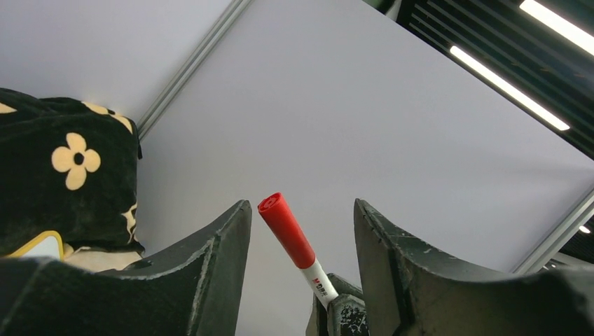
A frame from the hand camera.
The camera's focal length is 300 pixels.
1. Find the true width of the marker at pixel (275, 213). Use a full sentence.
Width-wise, the marker at pixel (275, 213) comes in at 11 mm.
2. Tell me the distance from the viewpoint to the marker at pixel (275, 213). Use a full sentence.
The range from the camera to the marker at pixel (275, 213) is 126 mm.
